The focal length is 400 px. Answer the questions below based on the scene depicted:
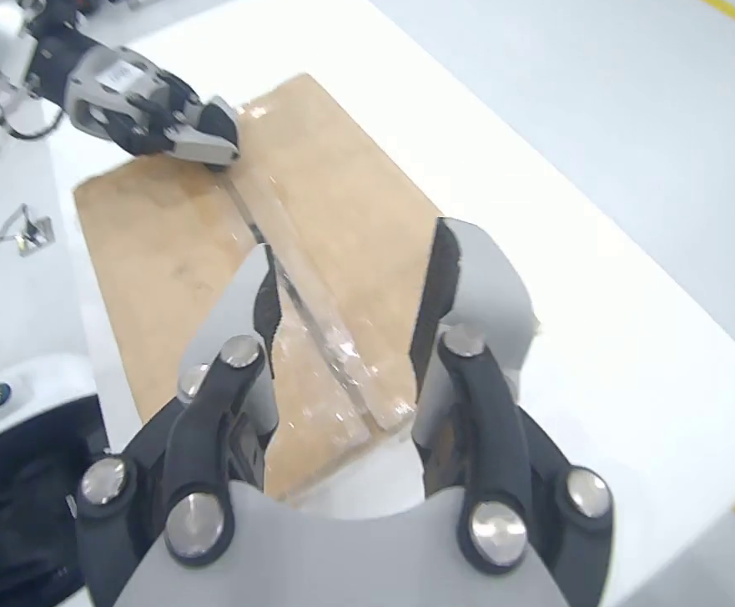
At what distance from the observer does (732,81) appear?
1.332 m

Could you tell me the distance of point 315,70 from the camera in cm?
59.6

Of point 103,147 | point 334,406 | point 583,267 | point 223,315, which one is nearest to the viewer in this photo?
point 223,315

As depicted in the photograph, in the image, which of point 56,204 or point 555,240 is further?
point 56,204

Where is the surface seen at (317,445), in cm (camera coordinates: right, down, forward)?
(-3.0, 8.1, 24.1)

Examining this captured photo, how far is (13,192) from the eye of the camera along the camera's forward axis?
127.2 cm

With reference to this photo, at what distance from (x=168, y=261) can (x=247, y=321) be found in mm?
239

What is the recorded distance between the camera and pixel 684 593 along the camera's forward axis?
0.846 metres

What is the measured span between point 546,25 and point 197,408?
1.967m

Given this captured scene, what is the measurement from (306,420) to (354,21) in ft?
2.233

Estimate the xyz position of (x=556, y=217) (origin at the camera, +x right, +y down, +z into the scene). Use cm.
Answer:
(22.3, -10.2, 46.9)

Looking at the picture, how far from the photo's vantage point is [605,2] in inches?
59.64

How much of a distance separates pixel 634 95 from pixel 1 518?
2.044m

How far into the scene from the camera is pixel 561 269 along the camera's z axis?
445 millimetres

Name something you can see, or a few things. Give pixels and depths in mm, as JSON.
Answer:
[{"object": "white table", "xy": [588, 263], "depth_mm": 444}, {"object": "cardboard box", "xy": [337, 196], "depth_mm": 306}]

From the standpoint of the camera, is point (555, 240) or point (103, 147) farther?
point (103, 147)

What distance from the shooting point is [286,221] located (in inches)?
11.86

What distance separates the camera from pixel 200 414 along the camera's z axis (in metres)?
0.075
